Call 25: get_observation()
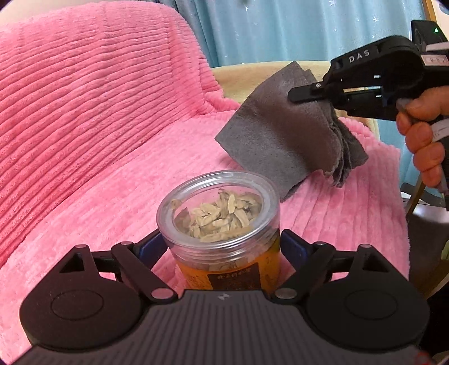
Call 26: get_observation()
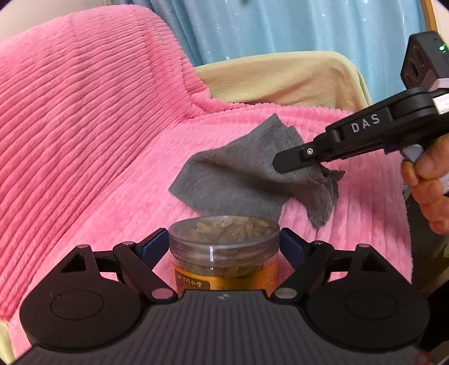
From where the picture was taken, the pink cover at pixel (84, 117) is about 345mm away.
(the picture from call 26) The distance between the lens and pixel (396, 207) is 220mm.
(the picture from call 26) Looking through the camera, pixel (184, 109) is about 606mm away.
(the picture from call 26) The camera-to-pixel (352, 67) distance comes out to 418mm.
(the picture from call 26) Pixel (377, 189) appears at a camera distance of 252mm.
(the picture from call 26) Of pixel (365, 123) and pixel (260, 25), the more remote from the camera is pixel (260, 25).
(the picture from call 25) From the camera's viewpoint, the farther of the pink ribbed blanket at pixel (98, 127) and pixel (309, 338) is the pink ribbed blanket at pixel (98, 127).
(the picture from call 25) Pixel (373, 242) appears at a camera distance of 204mm.
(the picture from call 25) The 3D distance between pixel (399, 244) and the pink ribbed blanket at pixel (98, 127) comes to 580mm.
